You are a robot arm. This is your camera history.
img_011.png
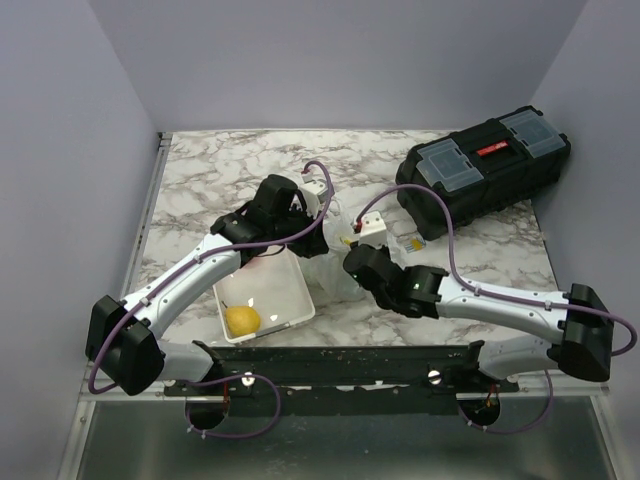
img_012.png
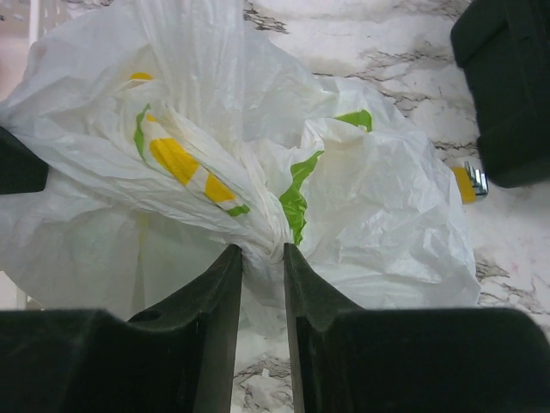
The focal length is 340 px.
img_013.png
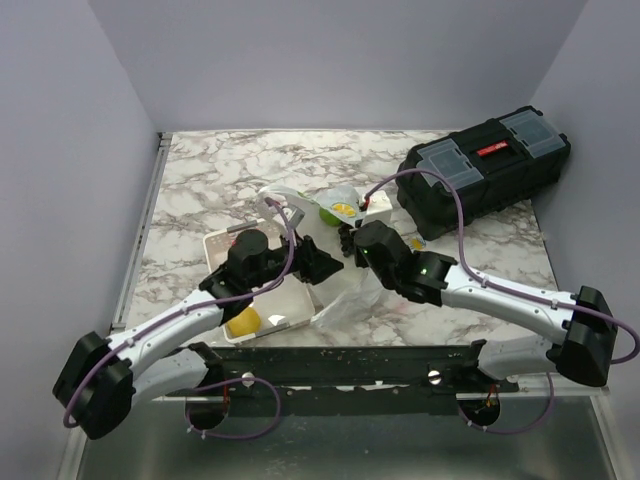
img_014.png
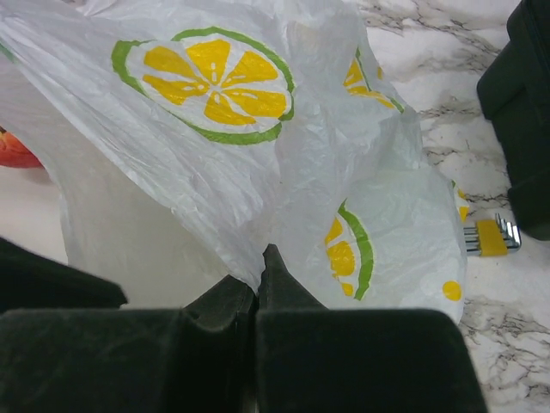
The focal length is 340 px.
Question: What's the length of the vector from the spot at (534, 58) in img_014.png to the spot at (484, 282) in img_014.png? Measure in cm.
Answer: 18.8

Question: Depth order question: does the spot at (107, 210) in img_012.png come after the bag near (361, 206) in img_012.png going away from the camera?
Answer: No

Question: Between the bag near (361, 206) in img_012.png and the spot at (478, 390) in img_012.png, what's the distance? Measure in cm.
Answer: 15.5

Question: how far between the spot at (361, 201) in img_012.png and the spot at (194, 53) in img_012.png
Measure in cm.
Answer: 11.1

